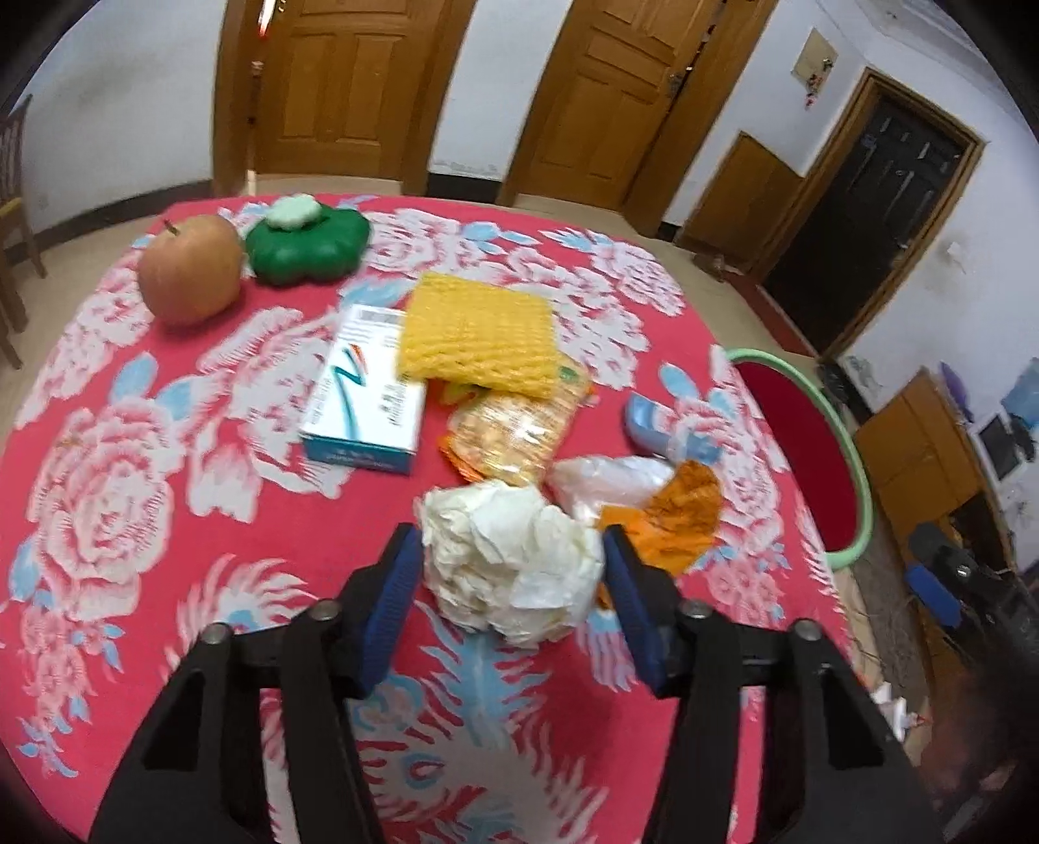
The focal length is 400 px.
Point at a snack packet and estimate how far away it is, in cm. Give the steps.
Pixel: (513, 432)
Opposite edges: (476, 397), (562, 442)
Size in the image = √((562 − 476)² + (442 − 397)²) = 97 px
Physical size ≈ 4.4 cm
Distance from the camera = focal length × physical size ÷ size in the image = 400 × 4.4 ÷ 97 = 18.1 cm
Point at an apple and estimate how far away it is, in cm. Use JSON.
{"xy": [190, 270], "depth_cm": 14.4}
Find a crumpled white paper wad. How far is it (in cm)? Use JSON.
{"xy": [510, 562], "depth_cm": 10.7}
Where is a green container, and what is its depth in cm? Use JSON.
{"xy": [309, 244], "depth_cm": 21.4}
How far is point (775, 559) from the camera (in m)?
0.20
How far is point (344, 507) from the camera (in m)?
0.15
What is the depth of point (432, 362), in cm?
17.1
